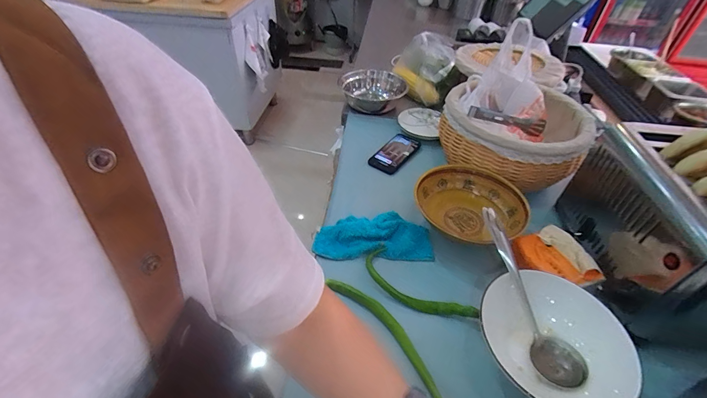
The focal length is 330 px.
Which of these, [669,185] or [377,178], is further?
[377,178]

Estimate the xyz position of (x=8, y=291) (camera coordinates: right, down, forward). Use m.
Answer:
(-0.136, 0.036, 0.132)

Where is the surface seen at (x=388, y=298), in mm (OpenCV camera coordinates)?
(59, 169, 569)

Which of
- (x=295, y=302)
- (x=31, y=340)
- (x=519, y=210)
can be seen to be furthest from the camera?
(x=519, y=210)

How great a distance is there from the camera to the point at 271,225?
256 mm

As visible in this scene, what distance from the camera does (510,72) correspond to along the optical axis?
0.811 meters

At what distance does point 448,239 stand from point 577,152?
318 millimetres

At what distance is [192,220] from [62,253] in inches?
2.24

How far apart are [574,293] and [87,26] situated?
2.024 ft

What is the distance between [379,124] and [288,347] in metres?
0.761

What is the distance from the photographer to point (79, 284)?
0.490ft

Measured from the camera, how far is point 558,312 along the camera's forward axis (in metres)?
0.509

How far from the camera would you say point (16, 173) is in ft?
0.435

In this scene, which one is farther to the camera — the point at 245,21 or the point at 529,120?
the point at 245,21

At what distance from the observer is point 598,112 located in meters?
1.062

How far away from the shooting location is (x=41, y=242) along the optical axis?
139 millimetres

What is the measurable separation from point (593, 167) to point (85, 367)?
2.655 ft

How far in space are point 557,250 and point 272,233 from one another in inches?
20.27

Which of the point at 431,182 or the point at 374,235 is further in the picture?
the point at 431,182

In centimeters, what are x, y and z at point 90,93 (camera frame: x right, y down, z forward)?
(-11.9, -4.8, 15.1)

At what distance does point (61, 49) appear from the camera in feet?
0.486

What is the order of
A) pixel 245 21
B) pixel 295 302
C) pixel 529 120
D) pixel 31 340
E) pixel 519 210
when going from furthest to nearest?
1. pixel 245 21
2. pixel 529 120
3. pixel 519 210
4. pixel 295 302
5. pixel 31 340

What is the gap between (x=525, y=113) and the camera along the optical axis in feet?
2.561
